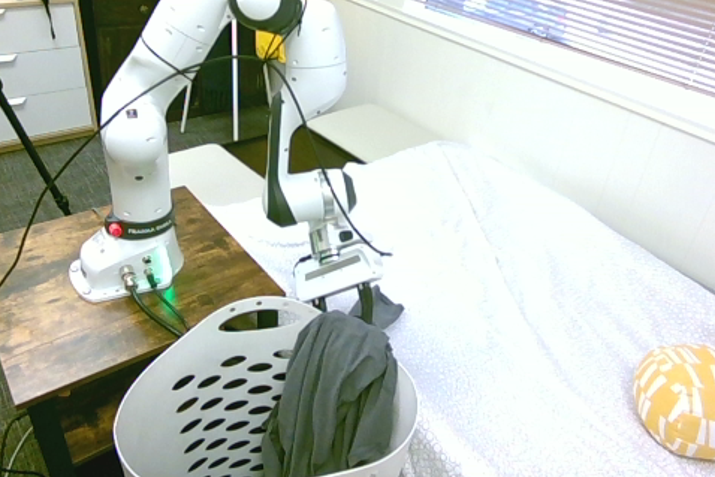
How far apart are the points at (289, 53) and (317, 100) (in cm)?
9.6
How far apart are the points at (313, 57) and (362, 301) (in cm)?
46.6
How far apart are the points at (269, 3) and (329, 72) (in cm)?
16.3
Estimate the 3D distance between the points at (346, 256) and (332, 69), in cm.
37.0
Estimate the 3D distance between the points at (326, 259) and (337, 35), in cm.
43.6
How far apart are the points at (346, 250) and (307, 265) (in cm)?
10.7
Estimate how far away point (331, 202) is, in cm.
112.0
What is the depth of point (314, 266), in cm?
120.8
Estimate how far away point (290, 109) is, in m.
1.048
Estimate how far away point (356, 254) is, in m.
1.158
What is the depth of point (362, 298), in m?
1.136
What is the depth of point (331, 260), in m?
1.187
